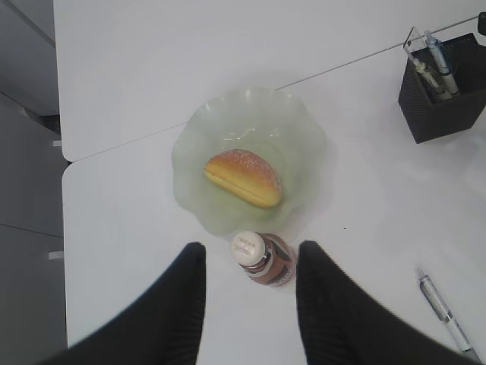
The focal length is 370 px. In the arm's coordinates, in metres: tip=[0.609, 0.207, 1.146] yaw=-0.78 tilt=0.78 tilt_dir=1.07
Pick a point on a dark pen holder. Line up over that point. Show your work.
Dark pen holder: pixel (433, 119)
Where the gripper would land: (324, 305)
Gap right in the image ≈ 0.142 m
Gap up in the image ≈ 0.202 m
Image right, in the arm's axes = (cos(yaw), sin(yaw)) = (cos(-0.78), sin(-0.78)) = (0.711, -0.703)
Image up, in the arm's axes = (-sin(yaw), cos(yaw)) = (0.703, 0.711)
Move = gap right · image right + gap up · image up = 0.142 · (0.711, -0.703) + 0.202 · (0.703, 0.711) = (0.243, 0.044) m
Target = tip + move = (0.609, 0.207) + (0.243, 0.044) = (0.852, 0.251) m
Length of the move = √(0.243² + 0.044²) = 0.247 m
Lined up already (within 0.02 m)? 0.247 ≥ 0.02, so no
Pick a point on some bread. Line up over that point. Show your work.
Bread: pixel (241, 172)
Where the gripper would land: (324, 305)
Gap right in the image ≈ -0.091 m
Gap up in the image ≈ 0.159 m
Image right, in the arm's axes = (cos(yaw), sin(yaw)) = (cos(-0.78), sin(-0.78)) = (0.711, -0.703)
Image up, in the arm's axes = (-sin(yaw), cos(yaw)) = (0.703, 0.711)
Move = gap right · image right + gap up · image up = -0.091 · (0.711, -0.703) + 0.159 · (0.703, 0.711) = (0.047, 0.177) m
Target = tip + move = (0.609, 0.207) + (0.047, 0.177) = (0.656, 0.384) m
Length of the move = √(0.047² + 0.177²) = 0.183 m
Lined up already (within 0.02 m)? 0.183 ≥ 0.02, so no
